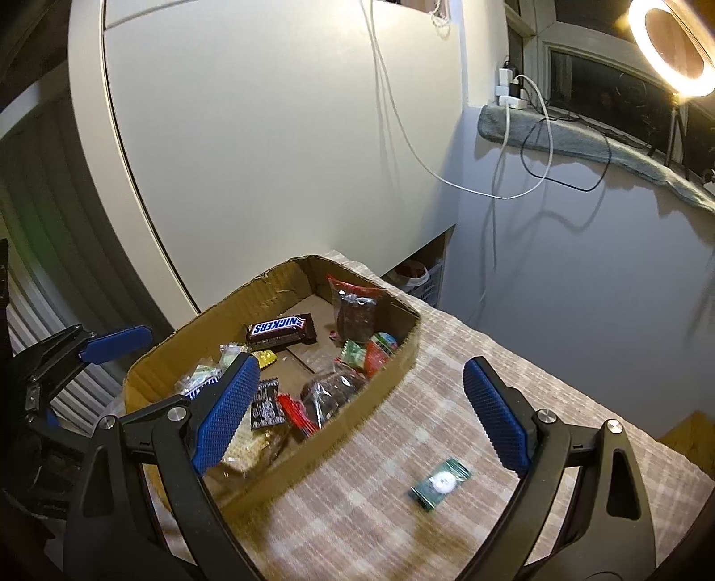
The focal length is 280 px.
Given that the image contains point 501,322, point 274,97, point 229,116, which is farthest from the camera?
point 501,322

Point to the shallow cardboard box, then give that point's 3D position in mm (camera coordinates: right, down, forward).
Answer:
(286, 286), at (-84, 5, 314)

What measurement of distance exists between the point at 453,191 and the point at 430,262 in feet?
0.75

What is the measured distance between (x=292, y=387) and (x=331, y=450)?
7.4cm

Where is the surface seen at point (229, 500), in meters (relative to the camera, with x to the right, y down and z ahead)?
(-0.080, 0.135, 0.116)

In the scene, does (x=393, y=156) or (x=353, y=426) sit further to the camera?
(x=393, y=156)

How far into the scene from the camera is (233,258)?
320mm

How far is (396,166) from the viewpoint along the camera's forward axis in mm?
449

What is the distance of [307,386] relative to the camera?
20.3 centimetres

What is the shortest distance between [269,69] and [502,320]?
80.1 centimetres

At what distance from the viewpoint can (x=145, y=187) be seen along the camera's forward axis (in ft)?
0.67

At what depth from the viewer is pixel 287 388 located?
244 millimetres

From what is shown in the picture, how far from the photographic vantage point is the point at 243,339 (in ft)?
0.94

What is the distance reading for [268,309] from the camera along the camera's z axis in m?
0.30

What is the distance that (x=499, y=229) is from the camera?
607 millimetres

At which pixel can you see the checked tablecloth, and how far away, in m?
[447, 402], 0.221 m

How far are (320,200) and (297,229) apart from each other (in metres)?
0.05

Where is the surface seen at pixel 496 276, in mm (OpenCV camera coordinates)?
(372, -14, 679)

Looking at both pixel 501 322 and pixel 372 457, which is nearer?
pixel 372 457

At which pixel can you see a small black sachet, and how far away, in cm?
(267, 405), 18.9 cm

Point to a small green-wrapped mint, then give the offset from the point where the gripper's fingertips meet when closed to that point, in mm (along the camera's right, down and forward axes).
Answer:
(440,484), offset (62, 119, 34)
